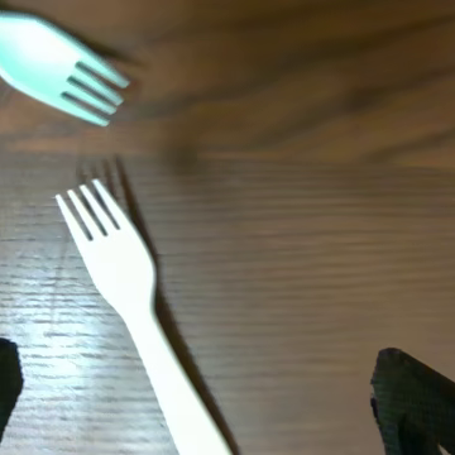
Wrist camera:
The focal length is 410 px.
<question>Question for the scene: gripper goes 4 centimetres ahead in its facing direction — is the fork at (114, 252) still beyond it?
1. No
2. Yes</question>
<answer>2.</answer>
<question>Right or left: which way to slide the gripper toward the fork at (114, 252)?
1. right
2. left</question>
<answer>2.</answer>
